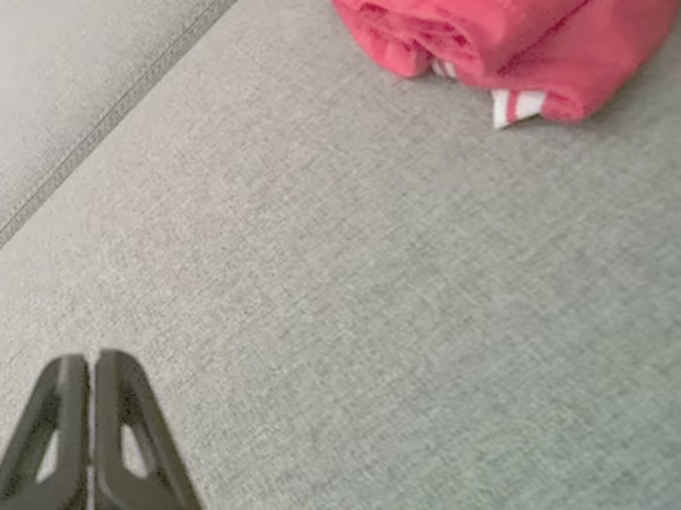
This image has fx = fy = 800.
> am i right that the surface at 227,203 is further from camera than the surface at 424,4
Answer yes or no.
Yes
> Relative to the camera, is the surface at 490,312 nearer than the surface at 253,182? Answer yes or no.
Yes
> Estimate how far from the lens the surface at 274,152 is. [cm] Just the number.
28.3
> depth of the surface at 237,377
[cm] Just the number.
22.3
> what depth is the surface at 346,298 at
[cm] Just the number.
21.9
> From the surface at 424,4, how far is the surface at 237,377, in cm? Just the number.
10.9
